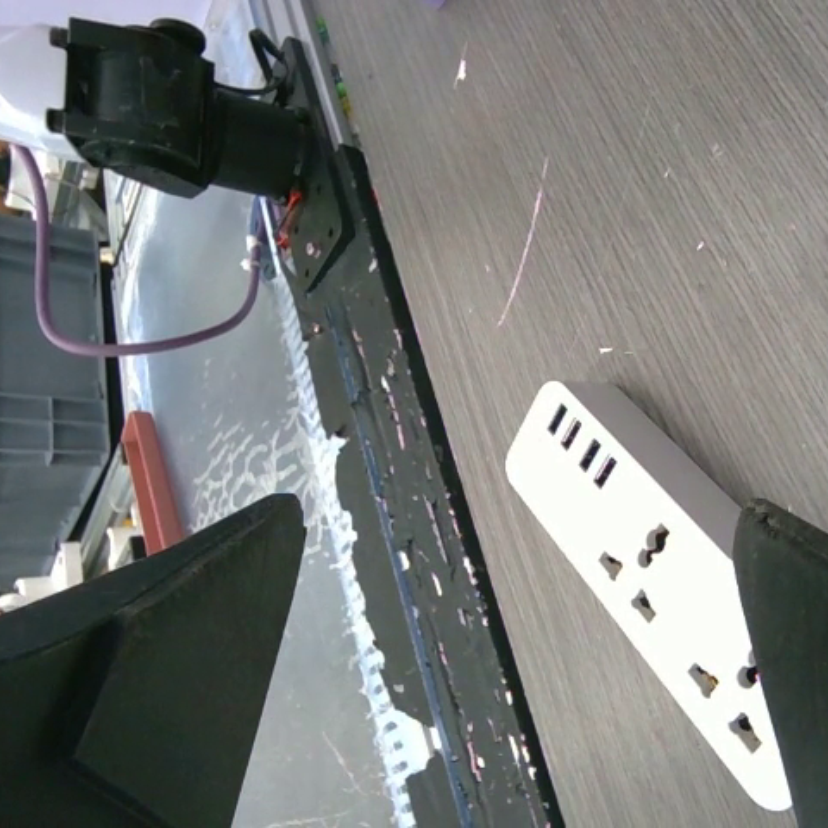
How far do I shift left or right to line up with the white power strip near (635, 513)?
1.5 inches to the right, approximately.

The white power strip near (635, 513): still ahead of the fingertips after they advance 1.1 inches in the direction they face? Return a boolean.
true

